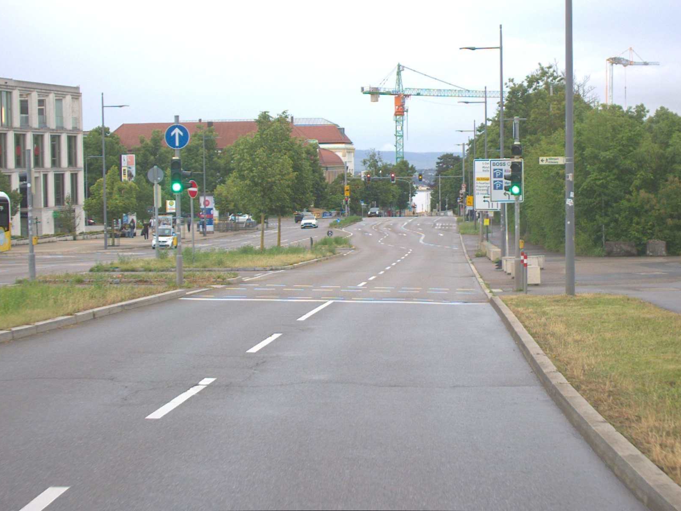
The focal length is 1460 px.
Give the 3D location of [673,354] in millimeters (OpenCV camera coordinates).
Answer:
(3503, 1038, 15339)

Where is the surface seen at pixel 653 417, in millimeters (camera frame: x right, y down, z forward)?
(2324, 1188, 10823)

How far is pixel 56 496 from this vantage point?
803cm

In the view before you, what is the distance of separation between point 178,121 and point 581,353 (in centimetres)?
2078

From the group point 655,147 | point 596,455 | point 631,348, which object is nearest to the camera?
point 596,455

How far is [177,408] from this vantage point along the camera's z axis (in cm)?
1186

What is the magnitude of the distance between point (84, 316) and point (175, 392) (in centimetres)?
925

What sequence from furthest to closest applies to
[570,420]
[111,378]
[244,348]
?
[244,348]
[111,378]
[570,420]

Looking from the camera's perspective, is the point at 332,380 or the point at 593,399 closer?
the point at 593,399

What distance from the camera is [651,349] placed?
16.1 metres

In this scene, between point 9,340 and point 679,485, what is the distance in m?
11.9

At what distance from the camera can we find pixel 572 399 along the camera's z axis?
39.7 feet

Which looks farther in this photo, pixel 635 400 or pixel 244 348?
pixel 244 348

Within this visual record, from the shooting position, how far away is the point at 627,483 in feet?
28.9

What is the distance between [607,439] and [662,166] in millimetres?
59340

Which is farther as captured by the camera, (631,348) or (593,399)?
(631,348)

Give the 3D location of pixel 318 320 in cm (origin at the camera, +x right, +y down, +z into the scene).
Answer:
(-35, 100, 2252)

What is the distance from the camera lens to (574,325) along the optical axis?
20.3 metres

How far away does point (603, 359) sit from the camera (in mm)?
15199

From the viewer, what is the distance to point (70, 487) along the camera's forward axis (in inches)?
326

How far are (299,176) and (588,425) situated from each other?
184 ft

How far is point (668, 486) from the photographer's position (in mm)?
7933

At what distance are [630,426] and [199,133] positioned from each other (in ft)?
84.7
